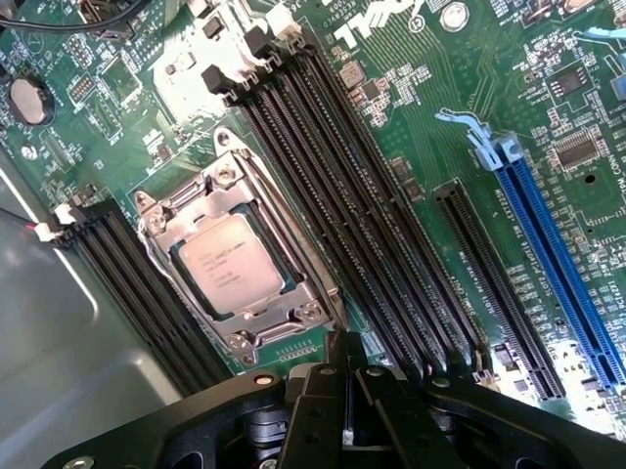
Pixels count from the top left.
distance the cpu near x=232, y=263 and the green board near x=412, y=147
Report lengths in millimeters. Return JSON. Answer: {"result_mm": 90}
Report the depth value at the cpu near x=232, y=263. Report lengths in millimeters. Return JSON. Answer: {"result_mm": 170}
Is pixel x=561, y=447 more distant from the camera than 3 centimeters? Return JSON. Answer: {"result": true}
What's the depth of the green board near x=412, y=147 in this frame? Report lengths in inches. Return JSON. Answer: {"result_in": 5}
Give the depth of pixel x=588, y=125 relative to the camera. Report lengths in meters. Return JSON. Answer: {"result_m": 0.12}
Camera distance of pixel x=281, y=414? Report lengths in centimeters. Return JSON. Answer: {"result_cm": 10}
